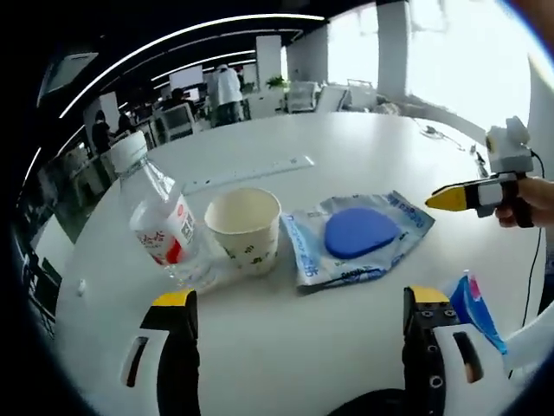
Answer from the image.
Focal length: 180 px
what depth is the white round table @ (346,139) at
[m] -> 0.537
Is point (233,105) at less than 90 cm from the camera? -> No.
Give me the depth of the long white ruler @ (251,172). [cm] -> 38.9
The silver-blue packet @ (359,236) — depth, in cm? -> 22.3
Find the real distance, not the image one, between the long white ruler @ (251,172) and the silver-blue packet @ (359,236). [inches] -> 10.7
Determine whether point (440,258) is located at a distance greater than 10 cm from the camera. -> Yes.
